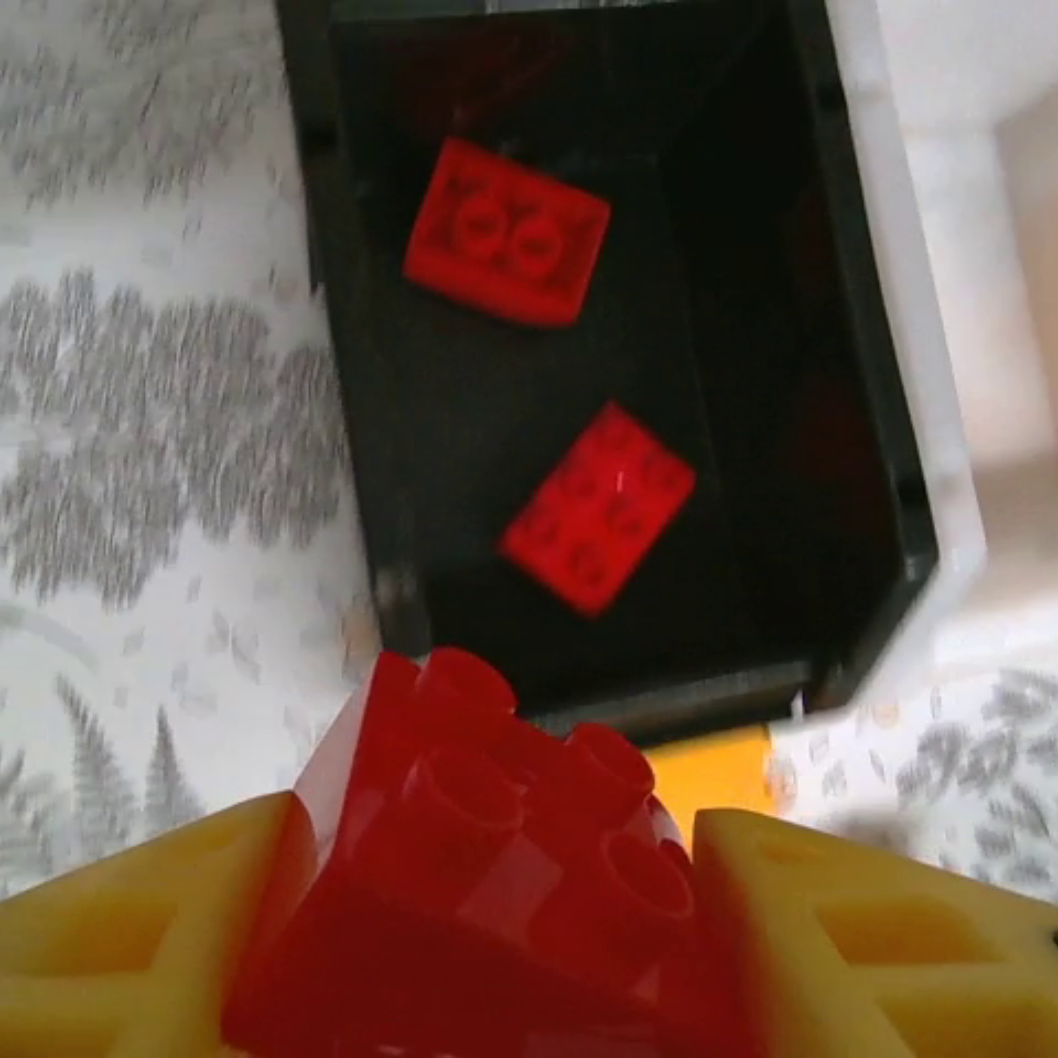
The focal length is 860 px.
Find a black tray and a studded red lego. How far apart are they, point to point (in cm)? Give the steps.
Black tray: pixel (732, 325), depth ~ 23.4 cm
Studded red lego: pixel (508, 241), depth ~ 23.0 cm
Gap in the image plane ~ 6.5 cm
Depth gap = 23.4 - 23.0 = 0.4 cm
Straight-line distance = sqrt(gap in the image plane**2 + depth gap**2) = sqrt(6.5**2 + 0.4**2) = 6.5 cm
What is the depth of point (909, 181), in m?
0.190
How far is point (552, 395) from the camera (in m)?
0.249
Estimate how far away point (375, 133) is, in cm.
21.4
